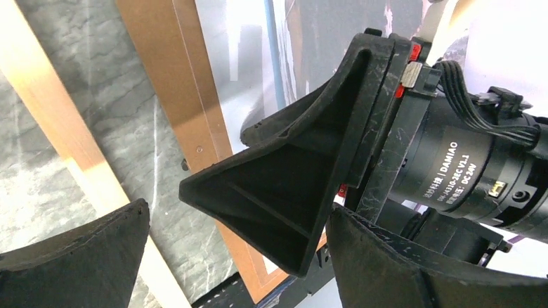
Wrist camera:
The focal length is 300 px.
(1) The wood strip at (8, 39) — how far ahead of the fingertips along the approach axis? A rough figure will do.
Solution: Around 5 cm forward.
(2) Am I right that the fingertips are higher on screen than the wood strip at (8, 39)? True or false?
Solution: False.
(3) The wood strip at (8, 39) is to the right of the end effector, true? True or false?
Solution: False.
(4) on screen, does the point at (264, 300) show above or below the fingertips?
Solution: The point at (264, 300) appears below the fingertips in the picture.
